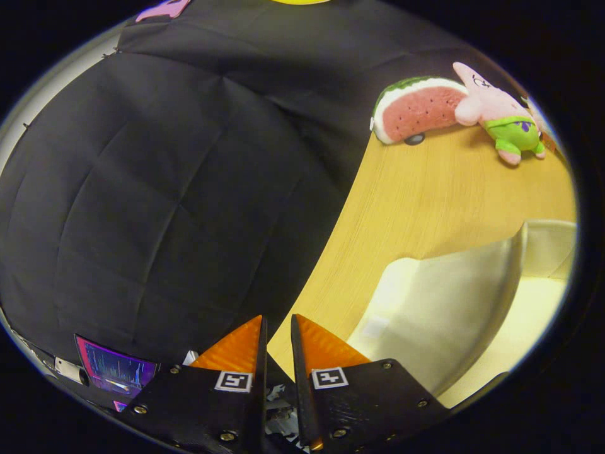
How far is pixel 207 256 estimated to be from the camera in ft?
2.16

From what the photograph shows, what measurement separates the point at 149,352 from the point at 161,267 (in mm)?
447

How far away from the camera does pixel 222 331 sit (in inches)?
27.08

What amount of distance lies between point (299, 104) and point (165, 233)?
74.4 centimetres

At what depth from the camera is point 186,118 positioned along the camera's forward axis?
0.58 metres

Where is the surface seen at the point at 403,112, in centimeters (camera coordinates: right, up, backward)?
(21.5, 26.6, -32.1)

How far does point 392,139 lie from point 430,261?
12.96 inches

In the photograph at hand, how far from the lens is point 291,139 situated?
792mm

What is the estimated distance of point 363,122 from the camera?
0.65 m

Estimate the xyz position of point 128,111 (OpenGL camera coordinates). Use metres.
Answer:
(-0.623, 0.524, -0.439)

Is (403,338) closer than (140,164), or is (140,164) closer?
(403,338)

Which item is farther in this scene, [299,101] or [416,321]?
[299,101]

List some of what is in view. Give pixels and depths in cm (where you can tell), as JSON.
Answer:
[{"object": "pink star plush", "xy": [495, 110]}, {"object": "small lit screen", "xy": [117, 369]}, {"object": "pale cream storage box", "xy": [542, 249]}, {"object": "watermelon slice plush", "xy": [413, 113], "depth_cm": 30.8}]

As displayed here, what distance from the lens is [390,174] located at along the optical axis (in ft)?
1.38

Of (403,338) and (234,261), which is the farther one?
(234,261)

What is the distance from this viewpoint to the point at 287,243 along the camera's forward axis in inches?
32.55

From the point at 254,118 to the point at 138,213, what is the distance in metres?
0.60

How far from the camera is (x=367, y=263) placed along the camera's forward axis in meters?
0.36
